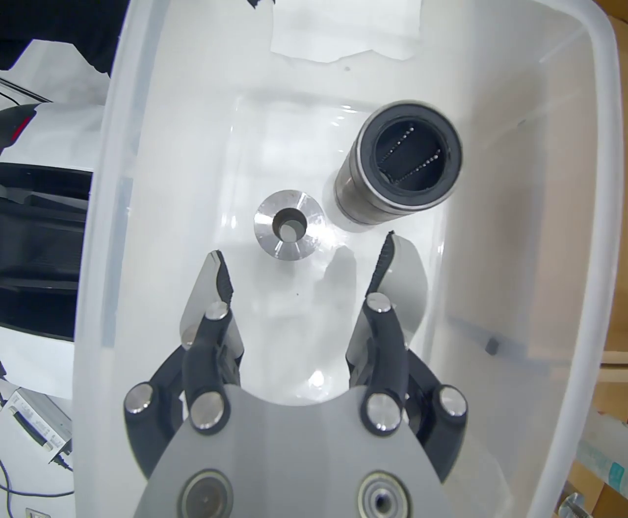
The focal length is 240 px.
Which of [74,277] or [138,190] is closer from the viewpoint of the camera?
[138,190]

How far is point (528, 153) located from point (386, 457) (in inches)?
5.95

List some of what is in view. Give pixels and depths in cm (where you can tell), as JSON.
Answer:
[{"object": "small metal ring", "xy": [289, 225]}, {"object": "clear plastic bin", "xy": [101, 207]}, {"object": "cylindrical bearing", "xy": [398, 163], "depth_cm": 13.6}]

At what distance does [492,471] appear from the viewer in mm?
104

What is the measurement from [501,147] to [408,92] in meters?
0.080

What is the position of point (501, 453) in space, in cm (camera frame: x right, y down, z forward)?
(9.4, 10.2, 10.2)

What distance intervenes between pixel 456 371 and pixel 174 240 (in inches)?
8.39

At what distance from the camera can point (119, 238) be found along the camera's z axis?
16.9cm

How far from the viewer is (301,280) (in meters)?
0.172

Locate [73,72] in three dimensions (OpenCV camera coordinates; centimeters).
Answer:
(-76.8, -56.6, 67.9)

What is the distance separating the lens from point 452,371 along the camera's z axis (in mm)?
150

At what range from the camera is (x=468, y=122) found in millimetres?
163

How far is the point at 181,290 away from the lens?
17.0cm

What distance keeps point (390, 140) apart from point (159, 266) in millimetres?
174

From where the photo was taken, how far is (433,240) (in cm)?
17.4

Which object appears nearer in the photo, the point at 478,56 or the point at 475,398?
the point at 475,398

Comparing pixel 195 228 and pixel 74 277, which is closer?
pixel 195 228

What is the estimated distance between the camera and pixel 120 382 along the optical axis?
0.553 ft
